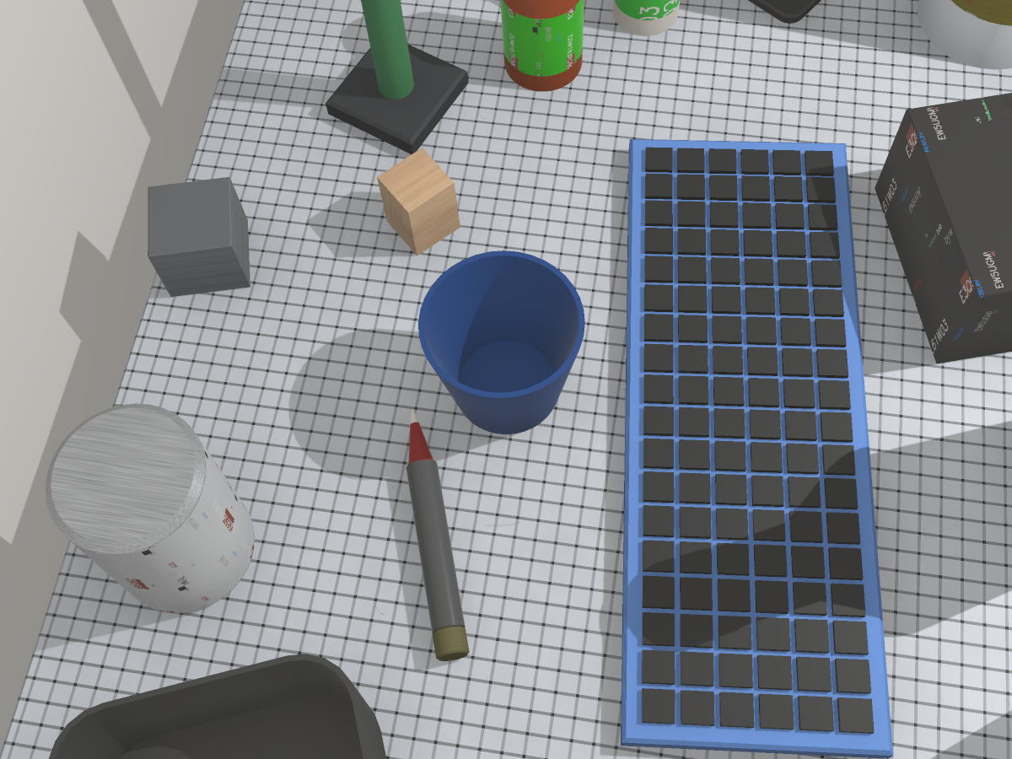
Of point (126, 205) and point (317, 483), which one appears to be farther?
point (126, 205)

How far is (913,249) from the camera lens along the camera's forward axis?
69.9 cm

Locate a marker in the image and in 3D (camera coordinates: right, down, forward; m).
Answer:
(435, 549), at (-0.037, 0.088, 0.641)

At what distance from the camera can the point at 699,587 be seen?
0.628 metres

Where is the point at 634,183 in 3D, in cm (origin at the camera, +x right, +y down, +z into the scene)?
(7.7, -11.7, 73.8)

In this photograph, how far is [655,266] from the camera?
709mm

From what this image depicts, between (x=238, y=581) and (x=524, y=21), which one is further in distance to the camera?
(x=524, y=21)

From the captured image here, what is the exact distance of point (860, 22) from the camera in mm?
801

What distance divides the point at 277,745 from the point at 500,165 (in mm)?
365

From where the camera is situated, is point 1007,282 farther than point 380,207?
No

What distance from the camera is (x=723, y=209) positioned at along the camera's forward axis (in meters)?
0.724

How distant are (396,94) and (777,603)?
382 mm

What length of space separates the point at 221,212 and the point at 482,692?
30.3cm

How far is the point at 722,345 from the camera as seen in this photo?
689 millimetres

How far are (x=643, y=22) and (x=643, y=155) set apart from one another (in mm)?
104

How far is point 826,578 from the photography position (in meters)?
0.630

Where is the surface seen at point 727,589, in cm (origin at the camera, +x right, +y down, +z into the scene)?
(11.2, 10.7, 62.6)

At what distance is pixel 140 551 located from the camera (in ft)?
1.821
